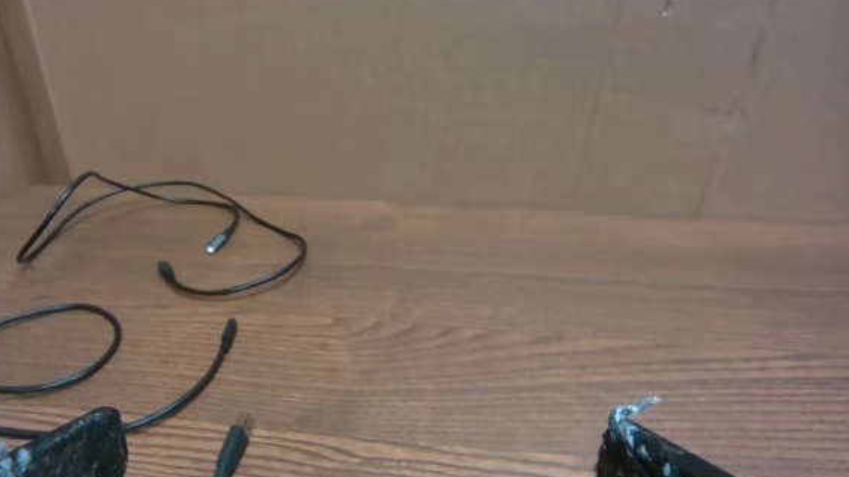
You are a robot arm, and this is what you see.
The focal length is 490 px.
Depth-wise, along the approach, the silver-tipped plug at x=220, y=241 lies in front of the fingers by 40 cm.
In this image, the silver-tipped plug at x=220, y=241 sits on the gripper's left.
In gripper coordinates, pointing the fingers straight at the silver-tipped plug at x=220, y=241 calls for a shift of 16 cm to the left and 13 cm down.
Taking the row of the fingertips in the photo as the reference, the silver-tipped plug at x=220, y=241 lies above it.
